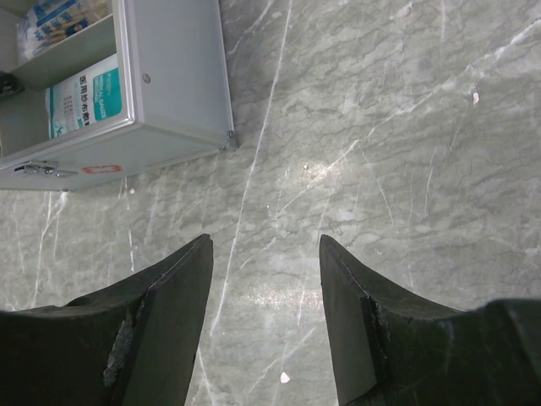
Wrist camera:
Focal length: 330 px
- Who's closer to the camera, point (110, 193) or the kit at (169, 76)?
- Going with the kit at (169, 76).
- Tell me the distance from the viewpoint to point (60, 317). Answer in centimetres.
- That's 4.7 cm.
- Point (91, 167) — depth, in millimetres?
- Maybe 300 mm.
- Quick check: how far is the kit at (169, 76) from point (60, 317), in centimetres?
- Approximately 21.9 cm.
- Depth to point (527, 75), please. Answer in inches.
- 8.3 in or so.
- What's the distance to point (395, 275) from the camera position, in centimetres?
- Looks like 24.7 cm.
